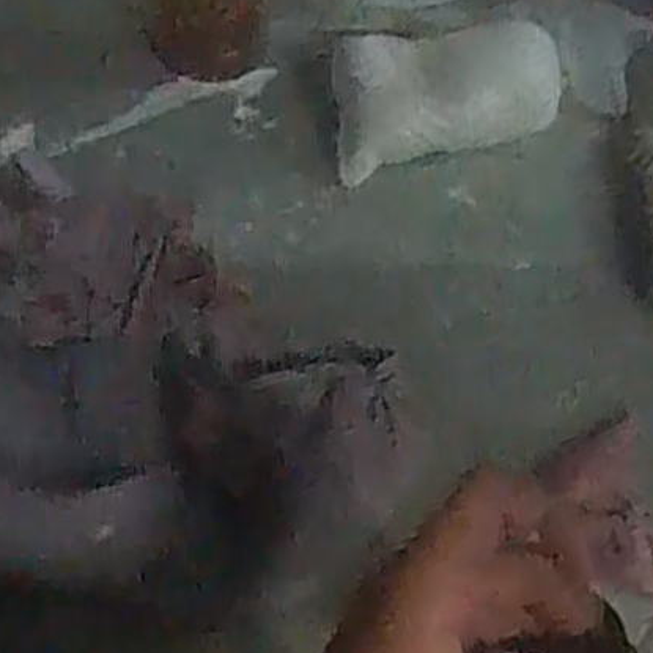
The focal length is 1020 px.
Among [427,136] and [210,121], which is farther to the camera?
[210,121]

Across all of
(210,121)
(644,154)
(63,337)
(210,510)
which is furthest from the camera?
(210,121)

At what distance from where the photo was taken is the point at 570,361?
0.669m

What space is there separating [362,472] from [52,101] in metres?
0.618

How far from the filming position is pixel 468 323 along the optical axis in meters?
0.699

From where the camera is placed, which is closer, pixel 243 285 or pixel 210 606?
pixel 210 606

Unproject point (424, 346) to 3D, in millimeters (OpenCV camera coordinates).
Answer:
(65, 14, 681)

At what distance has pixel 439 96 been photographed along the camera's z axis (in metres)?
0.774

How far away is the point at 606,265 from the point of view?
70.7 centimetres

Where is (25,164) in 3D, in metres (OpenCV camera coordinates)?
(-0.255, -0.137, 0.888)

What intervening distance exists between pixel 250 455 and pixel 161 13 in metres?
0.518

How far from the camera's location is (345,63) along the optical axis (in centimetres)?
80.3

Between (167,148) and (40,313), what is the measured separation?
27.3cm

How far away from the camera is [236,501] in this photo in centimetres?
55.5

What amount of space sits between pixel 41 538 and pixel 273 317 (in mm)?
206

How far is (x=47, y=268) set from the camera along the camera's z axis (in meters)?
0.661

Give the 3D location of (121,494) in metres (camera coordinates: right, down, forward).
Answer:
(-0.113, 0.093, 0.562)

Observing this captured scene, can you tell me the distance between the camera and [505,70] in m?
0.781

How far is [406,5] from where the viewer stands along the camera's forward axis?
95.9 centimetres

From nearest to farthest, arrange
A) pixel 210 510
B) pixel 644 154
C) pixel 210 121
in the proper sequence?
pixel 210 510 → pixel 644 154 → pixel 210 121

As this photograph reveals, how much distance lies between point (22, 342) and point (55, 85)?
1.359ft

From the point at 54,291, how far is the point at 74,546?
0.177 metres

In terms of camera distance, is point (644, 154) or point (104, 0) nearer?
point (644, 154)
